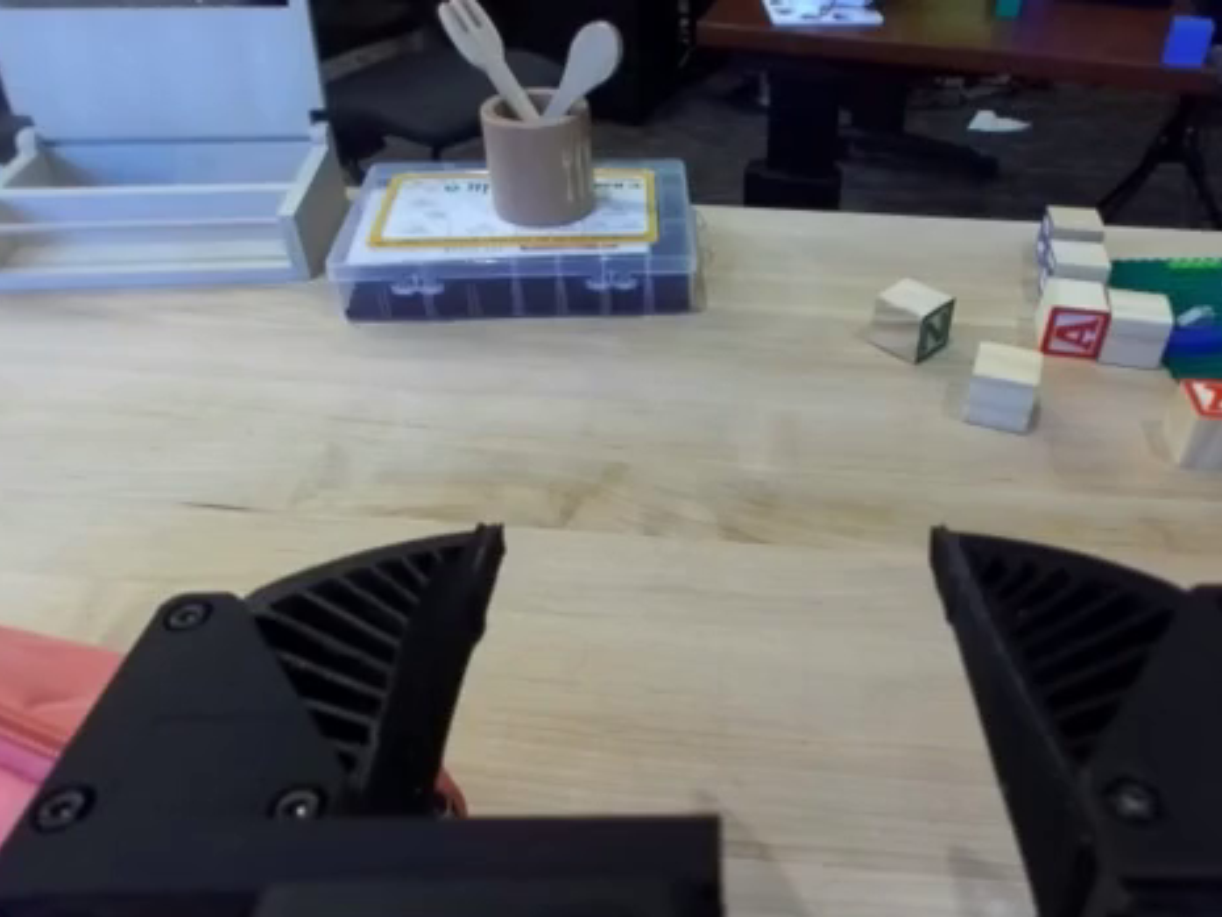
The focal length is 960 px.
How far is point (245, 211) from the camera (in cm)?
56.3
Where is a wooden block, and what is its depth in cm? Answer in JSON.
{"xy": [915, 306], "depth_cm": 49.5}
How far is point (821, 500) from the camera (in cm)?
42.5
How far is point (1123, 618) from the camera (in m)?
0.143
